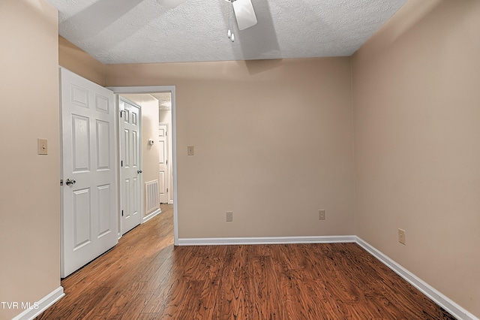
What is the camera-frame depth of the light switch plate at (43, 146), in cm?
190.7
